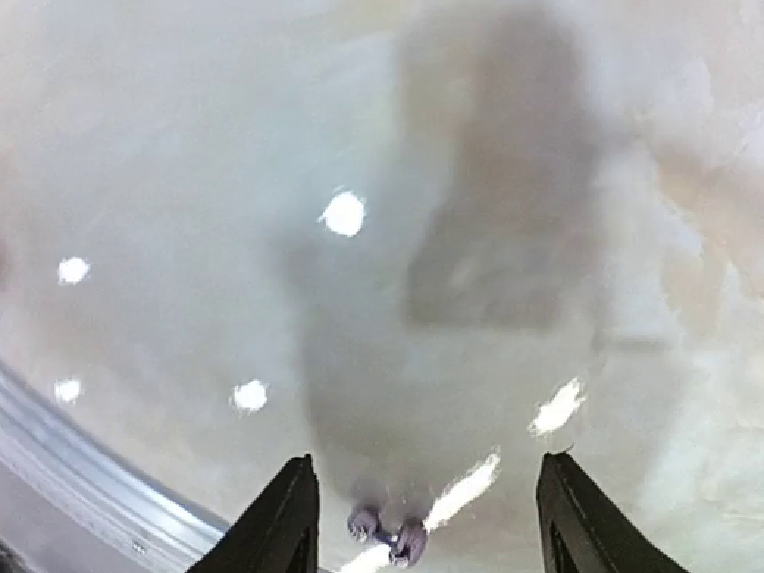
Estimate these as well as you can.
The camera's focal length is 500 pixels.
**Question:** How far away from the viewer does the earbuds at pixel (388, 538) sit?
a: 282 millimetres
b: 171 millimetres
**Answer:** b

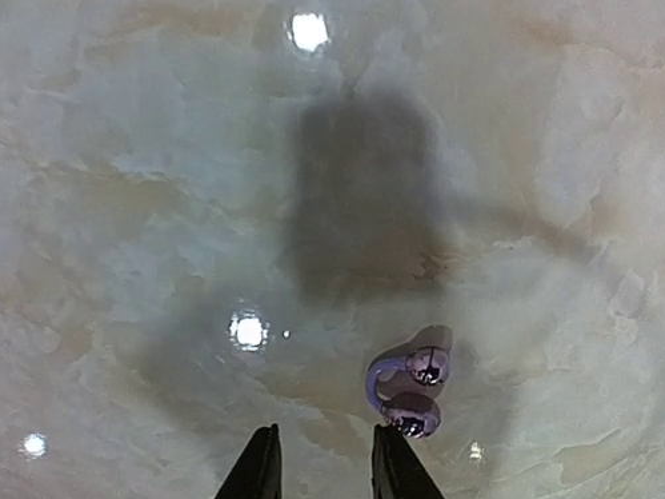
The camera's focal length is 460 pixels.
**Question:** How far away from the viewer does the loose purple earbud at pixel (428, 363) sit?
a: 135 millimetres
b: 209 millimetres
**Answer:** a

